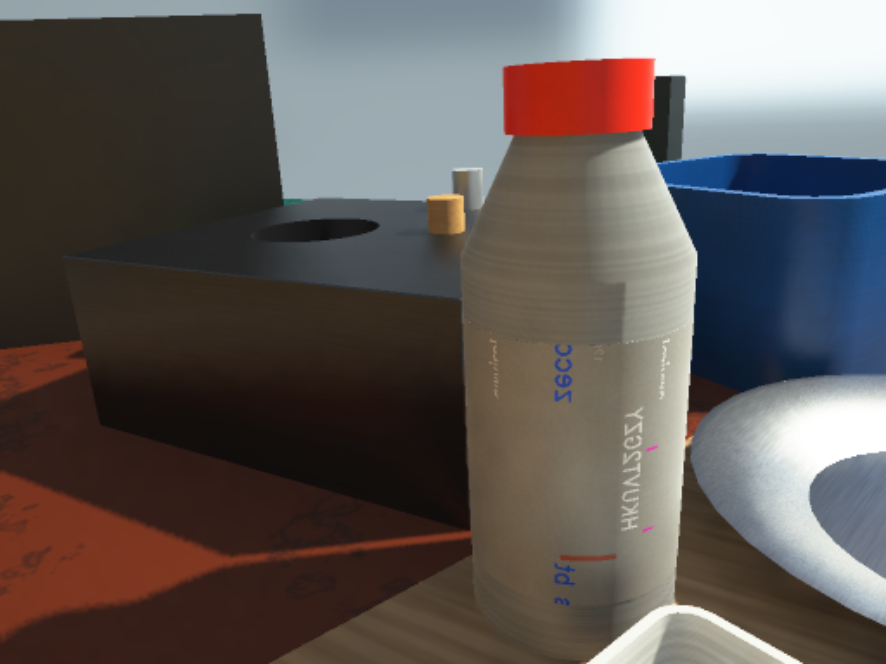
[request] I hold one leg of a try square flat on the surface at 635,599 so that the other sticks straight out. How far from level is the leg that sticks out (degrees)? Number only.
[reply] 1
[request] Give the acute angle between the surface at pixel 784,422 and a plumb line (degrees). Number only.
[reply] 69
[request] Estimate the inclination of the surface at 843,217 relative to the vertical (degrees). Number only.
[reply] 0
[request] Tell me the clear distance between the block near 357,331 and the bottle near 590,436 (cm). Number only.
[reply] 1.1
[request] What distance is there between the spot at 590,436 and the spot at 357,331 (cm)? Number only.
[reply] 8.7
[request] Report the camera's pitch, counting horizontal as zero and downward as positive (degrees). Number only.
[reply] 19
